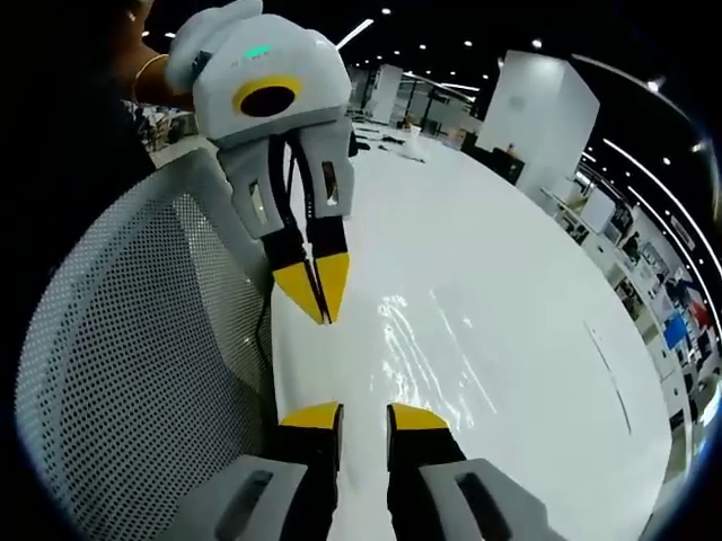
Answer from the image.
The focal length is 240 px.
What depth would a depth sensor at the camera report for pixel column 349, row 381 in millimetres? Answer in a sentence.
From the lens, pixel column 349, row 381 is about 199 millimeters away.
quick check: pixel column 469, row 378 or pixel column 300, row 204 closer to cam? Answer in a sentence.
Between pixel column 469, row 378 and pixel column 300, row 204, the lens is nearest to pixel column 469, row 378.
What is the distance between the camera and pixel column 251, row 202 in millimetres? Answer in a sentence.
From where the picture was taken, pixel column 251, row 202 is about 122 millimeters away.
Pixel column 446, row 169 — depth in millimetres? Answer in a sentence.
Looking through the camera, pixel column 446, row 169 is about 785 millimeters away.
